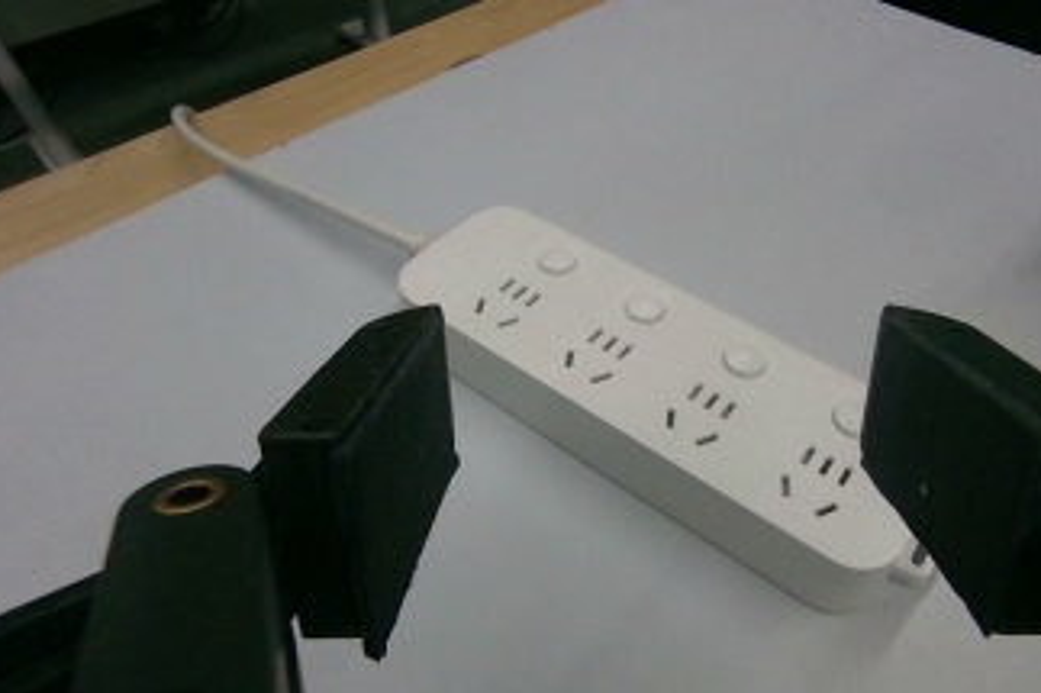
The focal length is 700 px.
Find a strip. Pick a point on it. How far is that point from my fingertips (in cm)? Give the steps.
Where the fingertips would meet: pixel (675, 399), depth ~ 11.2 cm
Strip: pixel (671, 394), depth ~ 23.6 cm
Ahead = object depth - fingertip depth = 23.6 - 11.2 = 12.4 cm
Right of the fingertips ~ 1.0 cm
Down from the fingertips ~ 0.1 cm
Straight-line distance = sqrt(ahead**2 + right**2 + down**2) = sqrt(12.4**2 + 1.0**2 + 0.1**2) = 12.4 cm
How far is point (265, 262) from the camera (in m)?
0.319
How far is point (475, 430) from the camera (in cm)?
26.4
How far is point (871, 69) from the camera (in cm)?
43.8
